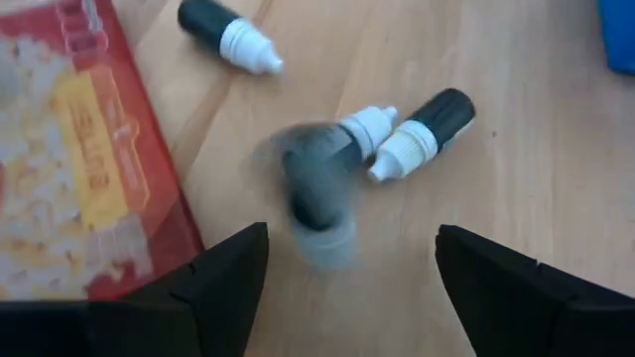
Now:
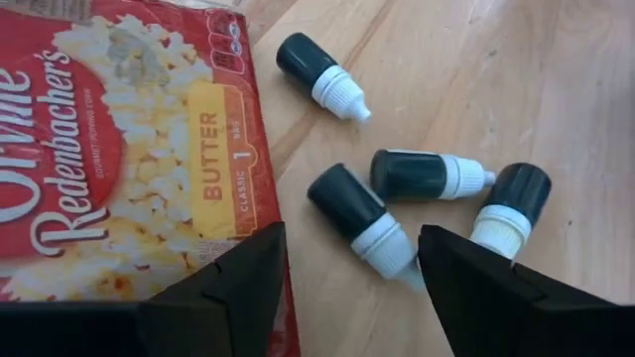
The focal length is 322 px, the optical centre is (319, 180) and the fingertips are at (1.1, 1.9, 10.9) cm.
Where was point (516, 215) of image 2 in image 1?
[423, 129]
